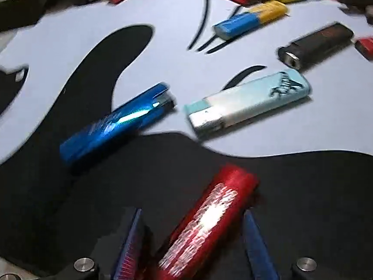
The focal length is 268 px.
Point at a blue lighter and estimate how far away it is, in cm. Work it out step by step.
Position in the image: (116, 123)
Edge pixels: (61, 159), (170, 95)
Span in pixels = √((170 - 61)² + (159 - 95)²) = 126 px
Actual span ≈ 7.9 cm
Distance from the camera = focal length × actual span / span in pixels = 268 × 7.9 / 126 = 16.8 cm
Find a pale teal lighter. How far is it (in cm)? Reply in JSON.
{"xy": [248, 103], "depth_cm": 15.4}
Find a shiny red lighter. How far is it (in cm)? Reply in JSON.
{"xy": [209, 229], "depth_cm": 11.1}
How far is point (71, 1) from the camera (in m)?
0.319
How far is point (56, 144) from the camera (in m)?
0.170
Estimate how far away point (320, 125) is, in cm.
15.2
